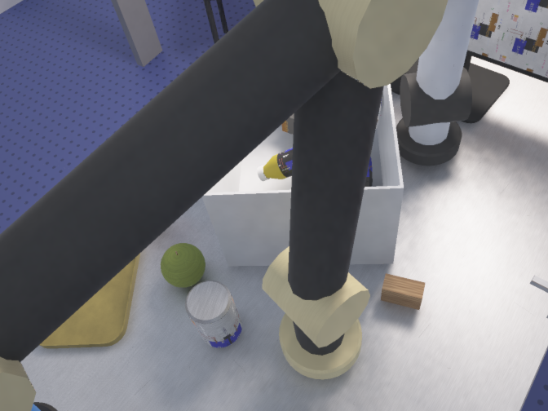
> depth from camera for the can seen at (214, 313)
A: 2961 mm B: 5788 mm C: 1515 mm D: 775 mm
D
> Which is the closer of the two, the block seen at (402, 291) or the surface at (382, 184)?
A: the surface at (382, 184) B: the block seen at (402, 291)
B
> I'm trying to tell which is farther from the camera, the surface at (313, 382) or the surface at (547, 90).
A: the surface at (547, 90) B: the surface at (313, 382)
A
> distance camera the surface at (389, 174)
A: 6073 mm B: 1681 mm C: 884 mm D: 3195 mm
C
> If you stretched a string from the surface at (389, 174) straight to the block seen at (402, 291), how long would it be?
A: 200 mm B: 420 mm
A
